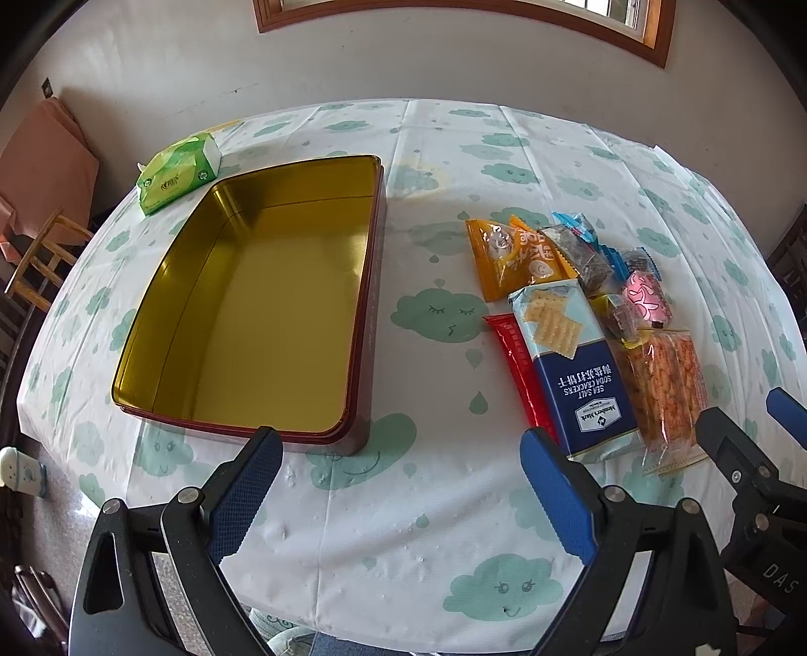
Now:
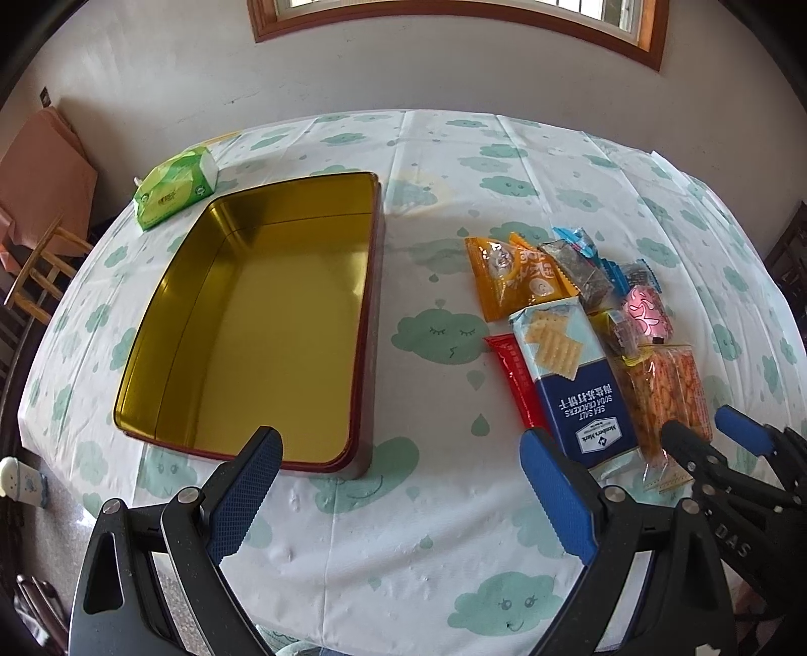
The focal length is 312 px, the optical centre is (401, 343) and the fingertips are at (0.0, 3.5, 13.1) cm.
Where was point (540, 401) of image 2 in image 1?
[538, 379]
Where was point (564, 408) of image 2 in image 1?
[563, 386]
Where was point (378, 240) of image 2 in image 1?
[379, 222]
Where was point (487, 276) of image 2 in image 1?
[487, 257]
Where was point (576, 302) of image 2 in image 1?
[575, 283]
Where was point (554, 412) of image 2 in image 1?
[552, 390]
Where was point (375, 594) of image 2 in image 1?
[369, 574]
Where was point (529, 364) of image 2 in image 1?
[528, 342]
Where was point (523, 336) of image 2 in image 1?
[522, 314]
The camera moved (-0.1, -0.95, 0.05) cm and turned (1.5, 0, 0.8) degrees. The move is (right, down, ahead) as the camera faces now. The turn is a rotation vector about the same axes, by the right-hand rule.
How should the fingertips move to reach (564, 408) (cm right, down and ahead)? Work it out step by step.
Same point in image 1: (563, 386)
Lens distortion: too large to triangulate
Estimated depth: about 15.4 cm
Right of the camera: about 9.0 cm
Down from the camera: about 3.6 cm
From the fingertips = (right, down, depth) - fingertips = (9.0, 3.6, 15.4) - (0.0, 3.5, 13.1) = (9.0, 0.1, 2.3) cm
Between the fingers? no
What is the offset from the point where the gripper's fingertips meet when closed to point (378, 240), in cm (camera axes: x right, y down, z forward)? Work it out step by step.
Same point in image 1: (379, 222)
Lens distortion: too large to triangulate
Estimated depth: about 21.1 cm
Right of the camera: about -1.6 cm
Down from the camera: about -7.2 cm
From the fingertips = (right, down, depth) - fingertips = (-1.6, -7.2, 21.1) - (0.0, 3.5, 13.1) = (-1.6, -10.7, 8.0) cm
Between the fingers? no
